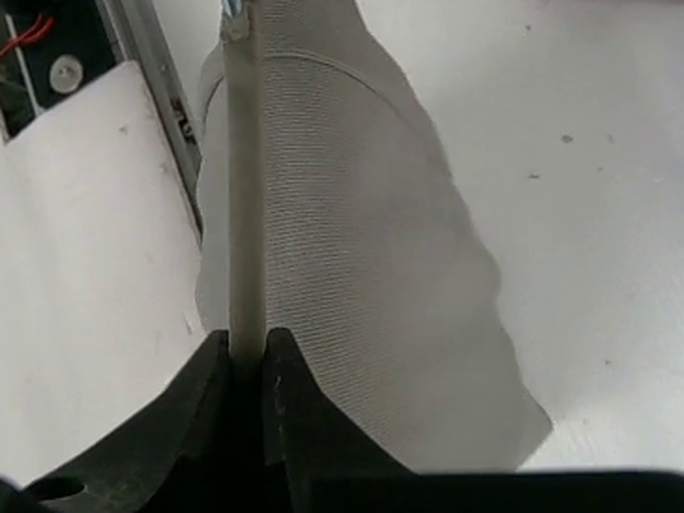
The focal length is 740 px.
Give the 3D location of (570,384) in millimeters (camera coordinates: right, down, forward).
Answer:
(123, 69, 411)

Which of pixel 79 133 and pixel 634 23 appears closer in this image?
pixel 634 23

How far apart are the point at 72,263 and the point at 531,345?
31.7cm

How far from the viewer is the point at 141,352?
0.493 m

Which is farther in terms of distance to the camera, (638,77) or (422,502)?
(638,77)

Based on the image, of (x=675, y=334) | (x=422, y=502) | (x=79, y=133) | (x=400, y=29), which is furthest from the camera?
(x=79, y=133)

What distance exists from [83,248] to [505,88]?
304 mm

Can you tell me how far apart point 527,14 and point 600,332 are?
0.187m

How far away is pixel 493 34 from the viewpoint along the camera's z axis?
0.443 metres

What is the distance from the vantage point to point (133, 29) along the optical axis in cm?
52.6

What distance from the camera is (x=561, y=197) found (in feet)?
1.386

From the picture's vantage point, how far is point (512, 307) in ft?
1.391

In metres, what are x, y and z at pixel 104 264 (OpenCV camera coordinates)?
(-0.168, 0.006, 0.510)

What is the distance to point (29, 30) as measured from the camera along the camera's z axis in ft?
1.795

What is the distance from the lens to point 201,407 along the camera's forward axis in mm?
100

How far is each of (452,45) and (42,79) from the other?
1.010 feet

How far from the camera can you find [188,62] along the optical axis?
50.8 cm

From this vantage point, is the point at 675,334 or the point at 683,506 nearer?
the point at 683,506

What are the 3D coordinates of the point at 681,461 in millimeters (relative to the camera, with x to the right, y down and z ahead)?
(172, 104, 391)

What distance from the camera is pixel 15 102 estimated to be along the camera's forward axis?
0.555 m

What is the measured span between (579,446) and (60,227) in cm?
37.3

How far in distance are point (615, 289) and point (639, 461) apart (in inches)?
3.55

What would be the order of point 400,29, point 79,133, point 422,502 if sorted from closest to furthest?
point 422,502, point 400,29, point 79,133
